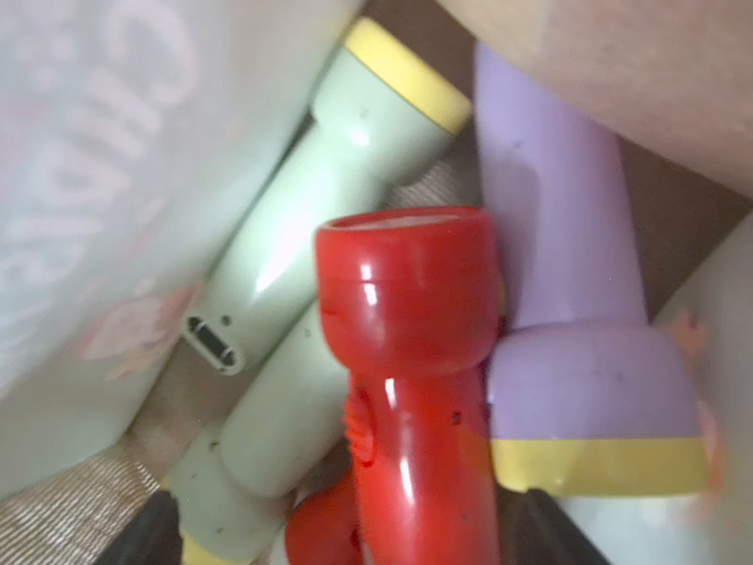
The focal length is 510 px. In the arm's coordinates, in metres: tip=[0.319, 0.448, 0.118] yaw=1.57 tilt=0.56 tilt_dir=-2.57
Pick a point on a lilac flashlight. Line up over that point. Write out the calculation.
Lilac flashlight: at (571, 264)
Where the gripper would land: (381, 470)
Gap right in the picture ≈ 0.042 m
Gap up in the picture ≈ 0.043 m
Picture right, in the arm's axes = (cos(yaw), sin(yaw)) = (cos(1.57), sin(1.57)) = (0.001, 1.000)
Picture up, in the arm's axes = (-sin(yaw), cos(yaw)) = (-1.000, 0.001)
Move = gap right × picture right + gap up × picture up = 0.042 × (0.001, 1.000) + 0.043 × (-1.000, 0.001) = (-0.043, 0.042) m
Target = tip + move = (0.319, 0.448) + (-0.043, 0.042) = (0.276, 0.490) m
Distance to move = √((-0.043)² + 0.042²) = 0.060 m
Lined up to begin with (within 0.02 m)? 0.060 ≥ 0.02, so no
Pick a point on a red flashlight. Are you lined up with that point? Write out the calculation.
Red flashlight: at (405, 343)
Where the gripper would land: (381, 470)
Gap right in the picture ≈ 0.007 m
Gap up in the picture ≈ 0.028 m
Picture right, in the arm's axes = (cos(yaw), sin(yaw)) = (cos(1.57), sin(1.57)) = (0.001, 1.000)
Picture up, in the arm's axes = (-sin(yaw), cos(yaw)) = (-1.000, 0.001)
Move = gap right × picture right + gap up × picture up = 0.007 × (0.001, 1.000) + 0.028 × (-1.000, 0.001) = (-0.028, 0.007) m
Target = tip + move = (0.319, 0.448) + (-0.028, 0.007) = (0.291, 0.455) m
Distance to move = √((-0.028)² + 0.007²) = 0.029 m
Lined up (within 0.02 m)? 0.029 ≥ 0.02, so no
